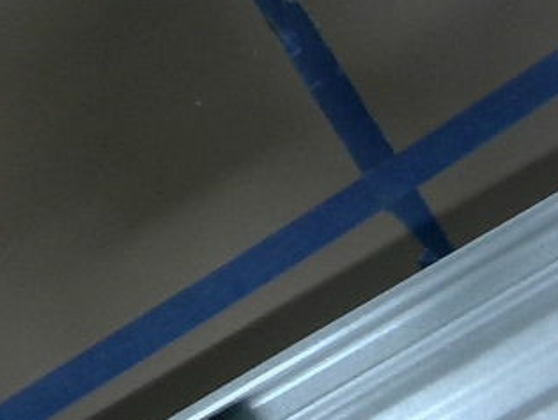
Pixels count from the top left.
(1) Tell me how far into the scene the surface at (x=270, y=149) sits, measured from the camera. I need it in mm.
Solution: Roughly 213 mm.
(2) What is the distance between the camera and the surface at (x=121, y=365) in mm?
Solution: Depth: 209 mm.
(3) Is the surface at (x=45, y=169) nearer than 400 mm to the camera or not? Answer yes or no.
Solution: yes
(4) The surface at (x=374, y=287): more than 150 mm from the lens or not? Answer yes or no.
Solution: yes
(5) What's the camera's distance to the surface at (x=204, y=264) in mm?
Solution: I'd say 211 mm.
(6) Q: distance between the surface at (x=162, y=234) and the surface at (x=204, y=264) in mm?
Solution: Estimated: 13 mm.
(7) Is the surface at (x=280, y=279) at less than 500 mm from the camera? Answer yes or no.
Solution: yes
